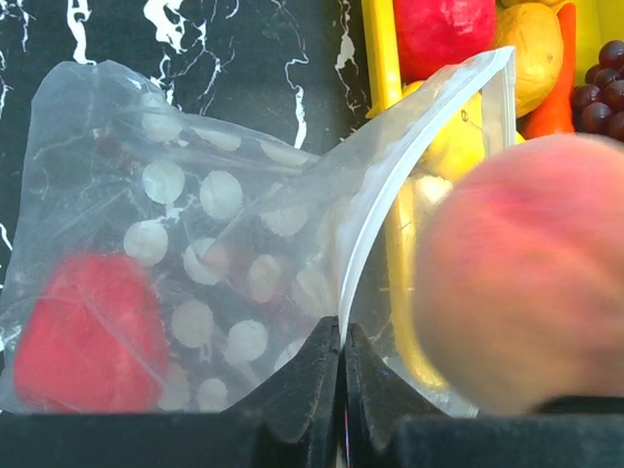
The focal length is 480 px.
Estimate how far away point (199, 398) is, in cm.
29.8
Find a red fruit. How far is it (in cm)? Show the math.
Location: (92, 356)
Endpoints: (24, 333), (163, 333)
Apparent size = 163 − 24 = 139 px
Physical size ≈ 7.9 cm
Depth = focal length × physical size ÷ apparent size = 480 × 7.9 ÷ 139 = 27.3 cm
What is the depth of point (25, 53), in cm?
29.6
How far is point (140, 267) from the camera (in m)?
0.302
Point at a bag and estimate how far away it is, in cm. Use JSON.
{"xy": [198, 229], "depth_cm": 31.2}
